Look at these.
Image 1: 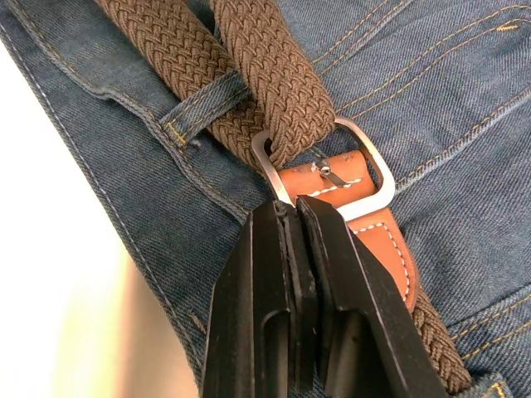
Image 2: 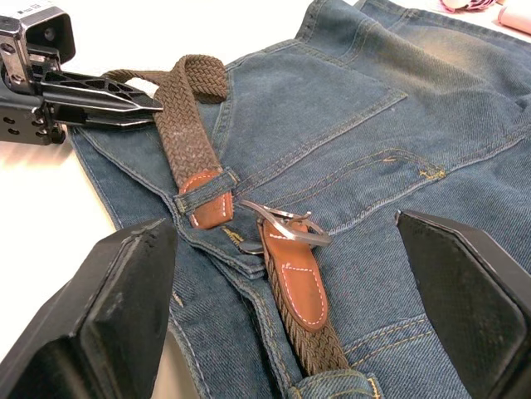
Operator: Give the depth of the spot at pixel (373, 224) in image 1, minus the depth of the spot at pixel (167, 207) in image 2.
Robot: -4.1 in
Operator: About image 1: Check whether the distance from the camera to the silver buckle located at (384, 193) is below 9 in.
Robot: yep
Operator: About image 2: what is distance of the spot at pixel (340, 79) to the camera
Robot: 12.6 in
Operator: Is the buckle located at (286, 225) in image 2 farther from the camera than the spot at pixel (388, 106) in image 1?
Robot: yep
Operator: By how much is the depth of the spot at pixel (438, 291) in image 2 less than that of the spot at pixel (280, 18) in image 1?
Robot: 1.3 in
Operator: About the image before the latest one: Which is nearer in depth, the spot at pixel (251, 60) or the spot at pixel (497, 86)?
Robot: the spot at pixel (251, 60)
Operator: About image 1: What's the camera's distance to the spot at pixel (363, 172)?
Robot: 4.5 in
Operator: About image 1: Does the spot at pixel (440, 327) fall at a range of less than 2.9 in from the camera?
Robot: nope
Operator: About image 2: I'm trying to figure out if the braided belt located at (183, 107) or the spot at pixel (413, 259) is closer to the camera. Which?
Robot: the spot at pixel (413, 259)
